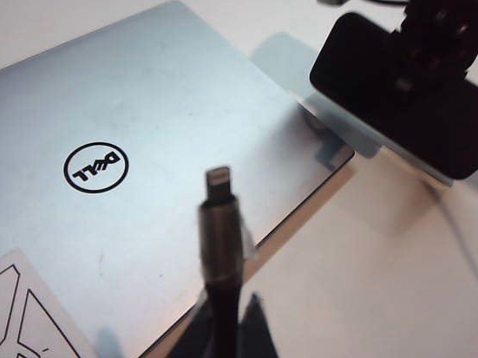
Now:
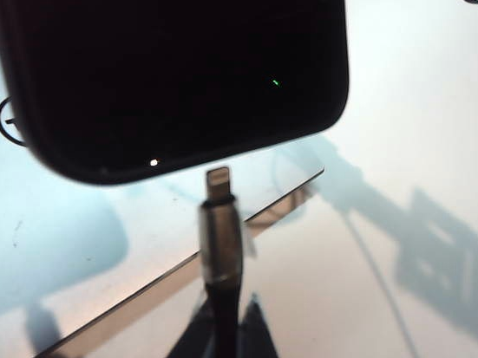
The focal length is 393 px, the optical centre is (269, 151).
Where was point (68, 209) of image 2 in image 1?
[136, 237]
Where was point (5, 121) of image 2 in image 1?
[73, 175]
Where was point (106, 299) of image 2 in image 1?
[180, 306]
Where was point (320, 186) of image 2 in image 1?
[355, 170]
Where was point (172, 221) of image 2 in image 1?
hidden
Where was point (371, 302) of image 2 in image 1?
[421, 270]
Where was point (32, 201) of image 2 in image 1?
[107, 236]
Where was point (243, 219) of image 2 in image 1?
[284, 217]
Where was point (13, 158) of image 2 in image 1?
[85, 204]
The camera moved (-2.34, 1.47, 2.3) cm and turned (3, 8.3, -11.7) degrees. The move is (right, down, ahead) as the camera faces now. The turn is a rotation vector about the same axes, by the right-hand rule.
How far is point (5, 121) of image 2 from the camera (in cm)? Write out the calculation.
Same point in image 1: (73, 175)
Lens distortion: small
Corrected for the turn = (73, 175) rotated by (-3, -8.3, 11.7) degrees = (-7, 149)
Disparity in y = 149 - 121 = 28 px
Pixels from centre = 149 - 151 = -2 px
Depth = (focal length * move down - pixels from centre * move ahead) / disparity = (393 * 1.47 - (-2) * 2.3) / 28 = (577.71 - (-4.6)) / 28 = 582.31 / 28 = 20.8 cm
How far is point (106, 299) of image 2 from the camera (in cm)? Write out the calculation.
Same point in image 1: (180, 306)
Lens distortion: small
Corrected for the turn = (180, 306) rotated by (-3, -8.3, 11.7) degrees = (81, 310)
Disparity in x = 81 - 106 = -25 px
Pixels from centre = 81 - 269 = -188 px
Depth = (focal length * move right - pixels from centre * move ahead) / disparity = (393 * (-2.34) - (-188) * 2.3) / (-25) = (-919.62 - (-432.4)) / (-25) = -487.22 / (-25) = 19.5 cm
